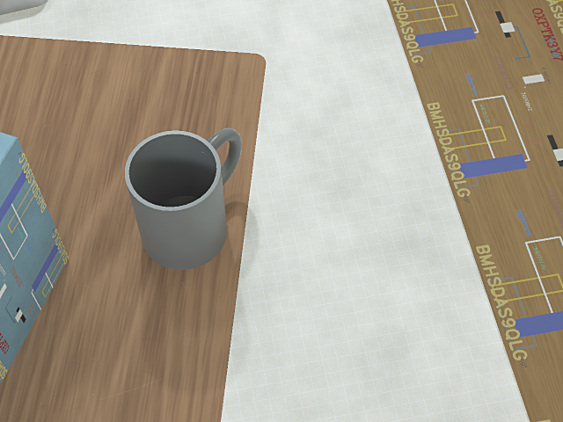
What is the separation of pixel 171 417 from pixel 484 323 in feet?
0.789

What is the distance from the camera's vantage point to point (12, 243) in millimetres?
598

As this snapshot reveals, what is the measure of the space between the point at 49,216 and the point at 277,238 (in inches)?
6.98

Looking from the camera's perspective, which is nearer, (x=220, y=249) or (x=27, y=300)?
(x=27, y=300)

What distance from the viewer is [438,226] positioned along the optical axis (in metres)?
0.717

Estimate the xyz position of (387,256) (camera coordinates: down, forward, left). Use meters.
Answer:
(0.035, 0.703, -0.083)

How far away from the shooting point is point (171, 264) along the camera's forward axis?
689mm

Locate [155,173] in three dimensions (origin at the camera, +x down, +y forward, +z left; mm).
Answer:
(-29, 685, 96)

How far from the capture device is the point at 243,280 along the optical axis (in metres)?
0.691

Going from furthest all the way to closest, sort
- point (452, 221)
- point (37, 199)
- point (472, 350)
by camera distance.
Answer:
point (452, 221) → point (472, 350) → point (37, 199)

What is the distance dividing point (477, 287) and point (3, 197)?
0.354m

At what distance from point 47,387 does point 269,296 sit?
175mm

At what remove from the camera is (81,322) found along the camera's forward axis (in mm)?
673

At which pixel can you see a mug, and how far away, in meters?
(178, 183), 0.709 meters

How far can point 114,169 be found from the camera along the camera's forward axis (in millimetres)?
743

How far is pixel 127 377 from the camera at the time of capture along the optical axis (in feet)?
2.136

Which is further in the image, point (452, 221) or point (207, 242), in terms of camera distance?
point (452, 221)

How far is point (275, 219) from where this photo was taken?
720 mm
